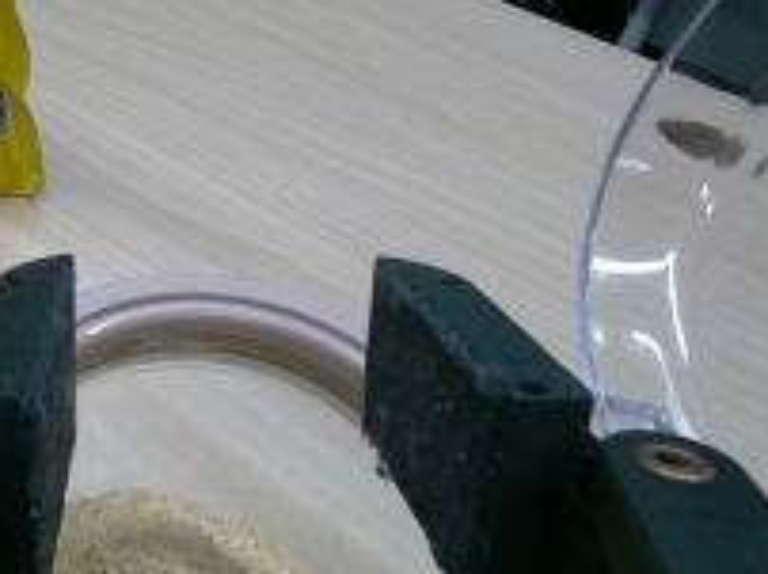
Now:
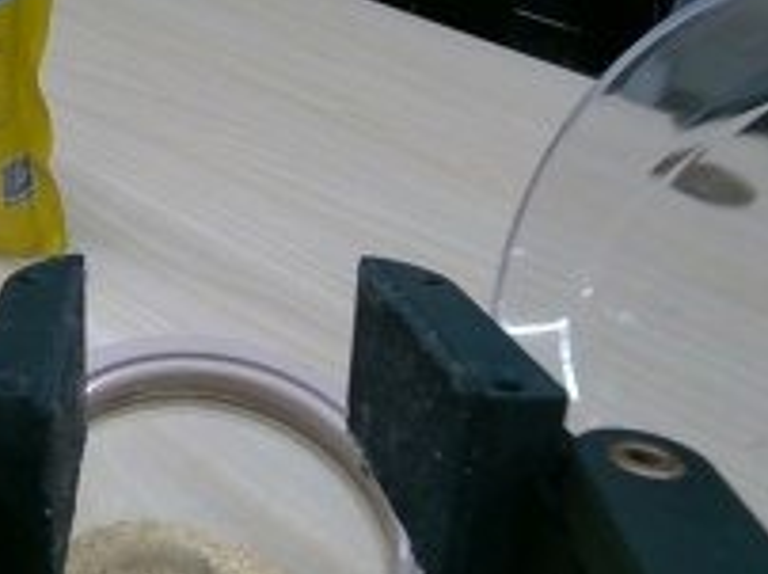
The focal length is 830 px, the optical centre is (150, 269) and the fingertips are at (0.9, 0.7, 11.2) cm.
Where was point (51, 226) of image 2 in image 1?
[27, 164]
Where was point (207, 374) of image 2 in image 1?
[210, 318]
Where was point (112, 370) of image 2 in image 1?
[105, 316]
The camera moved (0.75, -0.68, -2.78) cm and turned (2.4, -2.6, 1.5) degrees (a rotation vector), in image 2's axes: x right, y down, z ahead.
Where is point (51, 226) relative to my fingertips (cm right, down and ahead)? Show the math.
Match in image 1: (27, 164)
Lens distortion: small
With the camera's turn undone = (27, 164) rotated by (-2.4, 2.6, -1.5) degrees = (63, 202)
Disparity in y = 202 - 226 = -24 px
Pixels from centre = 202 - 269 = -67 px
Depth = (focal length × move down - pixels from centre × move ahead) / disparity = (830 × (-0.68) - (-67) × (-2.78)) / (-24) = (-564.4 - 186.26) / (-24) = -750.66 / (-24) = 31.3 cm
Right of the camera = (x - centre x) × depth / focal length = (51 - 150) × 31.3 / 830 = -3.7 cm
Down from the camera = (y - centre y) × depth / focal length = (226 - 269) × 31.3 / 830 = -1.6 cm
Offset = (right, down, depth) - fingertips = (-3.7, -1.6, 31.3) - (0.9, 0.7, 11.2) = (-4.6, -2.3, 20.1) cm
Would closing now pinch that exact spot? no
